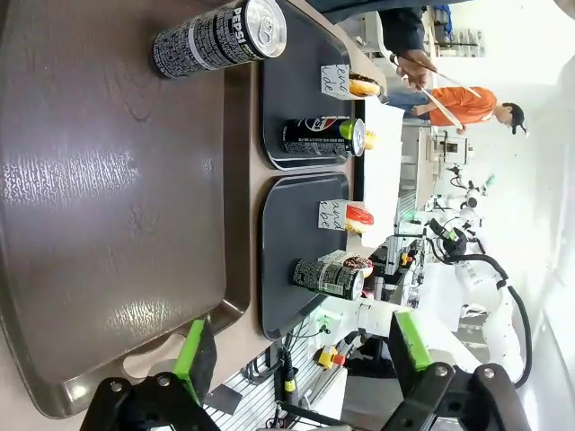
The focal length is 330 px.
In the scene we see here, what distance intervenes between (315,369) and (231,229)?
91.3 cm

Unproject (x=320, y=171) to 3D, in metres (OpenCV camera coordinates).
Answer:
(0.060, -0.090, 0.591)

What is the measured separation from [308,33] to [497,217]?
401.3cm

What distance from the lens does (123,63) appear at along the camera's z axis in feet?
0.764

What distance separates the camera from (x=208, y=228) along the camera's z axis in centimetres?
35.7

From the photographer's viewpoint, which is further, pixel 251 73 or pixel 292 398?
pixel 292 398

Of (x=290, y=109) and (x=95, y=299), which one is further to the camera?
(x=290, y=109)

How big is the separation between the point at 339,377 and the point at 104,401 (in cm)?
128.0

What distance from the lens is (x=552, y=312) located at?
2.664 meters

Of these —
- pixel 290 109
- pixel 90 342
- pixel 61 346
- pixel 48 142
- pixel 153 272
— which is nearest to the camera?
pixel 48 142

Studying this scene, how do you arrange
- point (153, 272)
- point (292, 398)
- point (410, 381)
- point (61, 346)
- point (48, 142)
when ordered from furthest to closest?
point (292, 398) > point (153, 272) > point (61, 346) > point (48, 142) > point (410, 381)

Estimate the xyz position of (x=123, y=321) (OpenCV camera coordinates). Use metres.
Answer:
(-0.152, 0.094, 0.266)

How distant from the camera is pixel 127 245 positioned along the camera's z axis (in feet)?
0.872

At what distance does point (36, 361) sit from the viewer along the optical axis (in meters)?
0.188

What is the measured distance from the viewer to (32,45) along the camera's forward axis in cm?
15.8

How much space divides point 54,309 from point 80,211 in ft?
0.270

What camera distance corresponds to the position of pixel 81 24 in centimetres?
18.8

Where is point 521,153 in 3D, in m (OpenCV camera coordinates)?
(2.849, -0.804, 3.186)

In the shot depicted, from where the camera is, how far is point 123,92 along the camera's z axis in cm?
23.9

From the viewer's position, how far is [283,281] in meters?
0.518

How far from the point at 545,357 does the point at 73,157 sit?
4218mm

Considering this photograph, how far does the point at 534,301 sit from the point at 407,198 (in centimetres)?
247.2

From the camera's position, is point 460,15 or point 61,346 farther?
point 460,15
